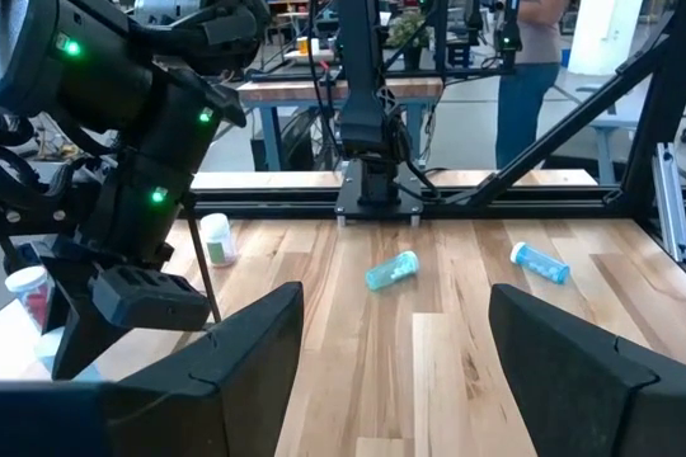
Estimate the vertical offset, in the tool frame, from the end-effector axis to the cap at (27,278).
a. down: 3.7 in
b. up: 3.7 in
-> a.
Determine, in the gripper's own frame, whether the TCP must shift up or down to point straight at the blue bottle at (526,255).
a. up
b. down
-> b.
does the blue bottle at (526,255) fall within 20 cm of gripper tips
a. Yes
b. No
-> b.
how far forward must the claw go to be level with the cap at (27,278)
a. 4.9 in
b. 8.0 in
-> b.
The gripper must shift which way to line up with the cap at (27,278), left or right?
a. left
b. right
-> a.
